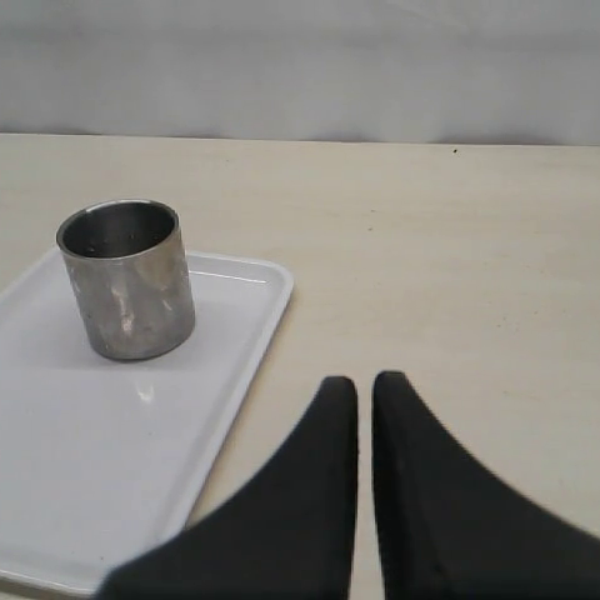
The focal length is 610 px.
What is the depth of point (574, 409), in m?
0.37
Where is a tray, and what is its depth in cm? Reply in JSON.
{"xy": [55, 464], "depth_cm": 33.1}
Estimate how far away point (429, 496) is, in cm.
7.2
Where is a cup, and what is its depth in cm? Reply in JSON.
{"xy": [124, 279], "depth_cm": 36.1}
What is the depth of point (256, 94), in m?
0.69
